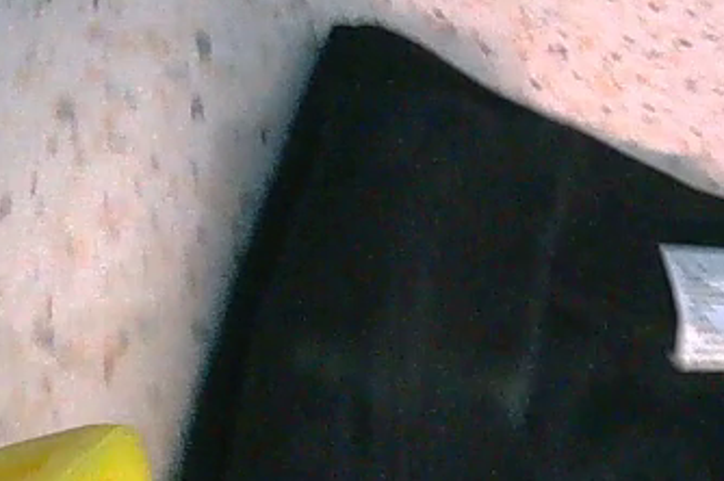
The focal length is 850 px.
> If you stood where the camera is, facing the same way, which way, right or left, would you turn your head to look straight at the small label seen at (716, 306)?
right
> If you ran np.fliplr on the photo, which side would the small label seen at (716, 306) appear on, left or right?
left
